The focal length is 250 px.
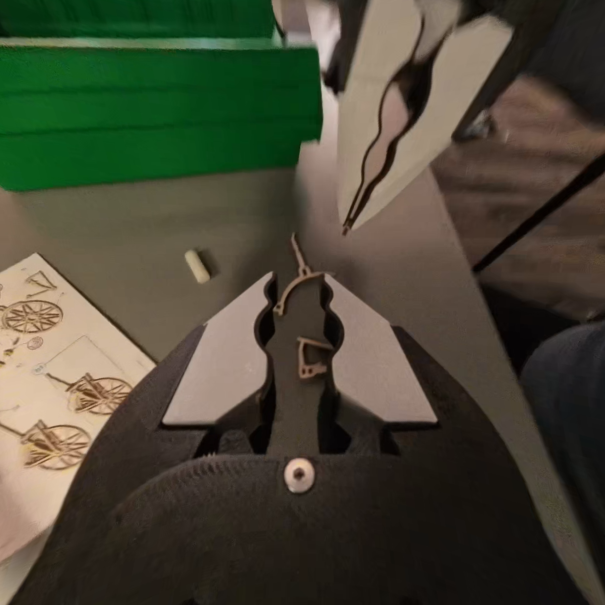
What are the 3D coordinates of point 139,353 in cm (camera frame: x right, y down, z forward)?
(-10.9, 3.4, 16.9)

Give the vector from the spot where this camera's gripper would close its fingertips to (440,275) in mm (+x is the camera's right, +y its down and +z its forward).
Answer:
(119, -8, 68)

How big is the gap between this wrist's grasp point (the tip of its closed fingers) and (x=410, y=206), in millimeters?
174

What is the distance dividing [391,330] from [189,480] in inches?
2.92

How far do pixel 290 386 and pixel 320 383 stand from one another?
0.021 m

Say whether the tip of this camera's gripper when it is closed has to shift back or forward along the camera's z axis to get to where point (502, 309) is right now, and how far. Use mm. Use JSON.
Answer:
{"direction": "forward", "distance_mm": 181}

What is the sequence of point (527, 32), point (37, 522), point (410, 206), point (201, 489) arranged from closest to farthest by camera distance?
1. point (201, 489)
2. point (527, 32)
3. point (37, 522)
4. point (410, 206)

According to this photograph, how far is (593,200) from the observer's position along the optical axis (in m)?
1.403

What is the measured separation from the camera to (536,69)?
0.190m

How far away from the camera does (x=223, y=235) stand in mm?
222

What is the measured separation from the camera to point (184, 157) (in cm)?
23.3

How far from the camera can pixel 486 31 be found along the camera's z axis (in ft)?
0.354

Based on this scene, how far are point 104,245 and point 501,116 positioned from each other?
100.06 inches

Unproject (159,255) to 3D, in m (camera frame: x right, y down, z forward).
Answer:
(-0.116, -0.039, 0.207)

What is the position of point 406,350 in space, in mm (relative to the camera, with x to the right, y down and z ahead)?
(35, 16, 85)

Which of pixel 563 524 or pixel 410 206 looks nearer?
pixel 563 524

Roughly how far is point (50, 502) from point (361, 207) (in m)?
0.229

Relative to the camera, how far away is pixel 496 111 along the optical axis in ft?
5.936

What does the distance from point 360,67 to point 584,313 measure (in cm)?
146.8

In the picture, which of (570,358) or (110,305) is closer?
(110,305)

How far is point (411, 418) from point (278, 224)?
20.3 cm

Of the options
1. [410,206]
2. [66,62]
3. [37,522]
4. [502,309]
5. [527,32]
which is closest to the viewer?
[527,32]

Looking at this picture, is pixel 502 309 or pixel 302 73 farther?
pixel 502 309

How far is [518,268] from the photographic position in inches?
44.56

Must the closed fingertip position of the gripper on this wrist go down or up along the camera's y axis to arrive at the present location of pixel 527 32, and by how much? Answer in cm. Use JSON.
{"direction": "up", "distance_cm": 9.8}

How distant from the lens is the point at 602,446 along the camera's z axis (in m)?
0.184

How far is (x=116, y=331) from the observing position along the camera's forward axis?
0.175m
